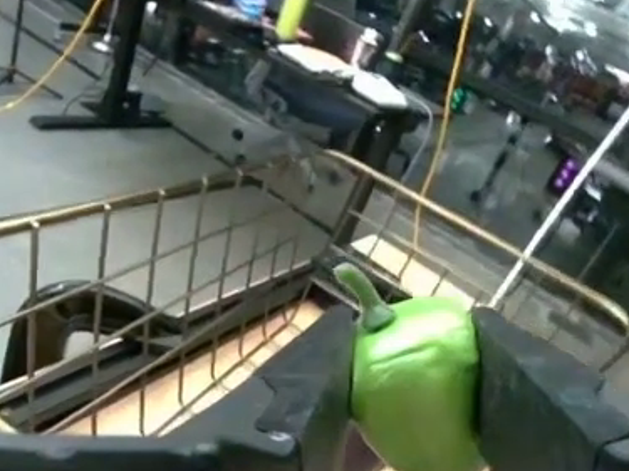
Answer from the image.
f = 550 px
Q: How far away from the viewer does the small green pepper at column 416, row 386 sit?
[A] 0.5 ft
[B] 0.3 ft
A: B
Q: How far into the scene is point column 158, row 163, counting from the camera?
[A] 2.3 ft
[B] 1.2 ft
[C] 8.2 ft
[D] 4.3 ft
A: C
Q: Which of these two is further from the camera: point column 150, row 144, point column 470, row 203?
[A] point column 150, row 144
[B] point column 470, row 203
A: B
Q: Checking: how far is point column 123, row 183 from my camera right now?
[A] 7.3 ft
[B] 23.7 ft
[C] 13.2 ft
A: A
Q: What depth does the camera see point column 207, row 7 at?
[A] 5.9 ft
[B] 9.2 ft
A: A
Q: Could you work out the distance between the small green pepper at column 416, row 386 and point column 587, row 71?
[A] 10.6 ft
[B] 5.3 ft
[C] 3.7 ft
[D] 7.5 ft
A: A
Q: Where along the depth axis is point column 396, row 14, counting from the camera?
[A] 17.2 ft
[B] 10.3 ft
[C] 6.2 ft
A: B
